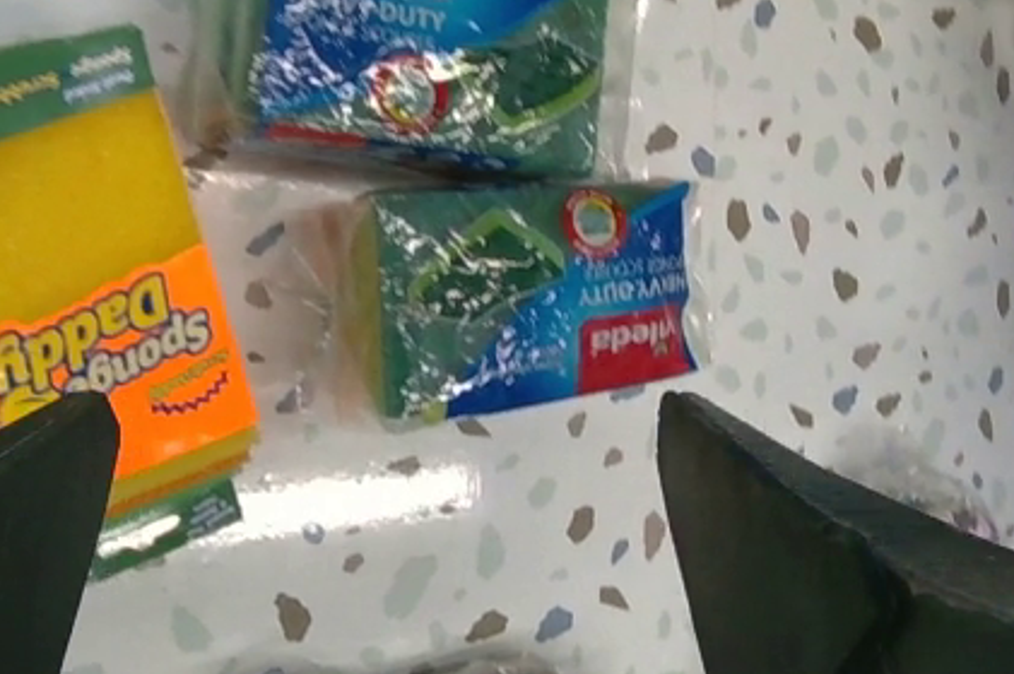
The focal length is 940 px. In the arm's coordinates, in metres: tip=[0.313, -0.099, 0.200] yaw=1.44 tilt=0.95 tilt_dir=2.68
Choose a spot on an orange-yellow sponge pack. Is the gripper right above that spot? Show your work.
Orange-yellow sponge pack: pixel (30, 193)
Going straight down, the gripper lands at: (217, 360)
Offset right in the picture ≈ -0.048 m
Offset up in the picture ≈ 0.043 m
Picture right, in the arm's axes = (cos(yaw), sin(yaw)) = (cos(1.44), sin(1.44)) = (0.130, 0.991)
Picture up, in the arm's axes = (-sin(yaw), cos(yaw)) = (-0.991, 0.130)
Move = offset right × picture right + offset up × picture up = -0.048 × (0.130, 0.991) + 0.043 × (-0.991, 0.130) = (-0.049, -0.042) m
Target = tip + move = (0.313, -0.099) + (-0.049, -0.042) = (0.264, -0.141) m
Distance to move = √((-0.049)² + (-0.042)²) = 0.065 m
Lined up (within 0.02 m)? 0.065 ≥ 0.02, so no
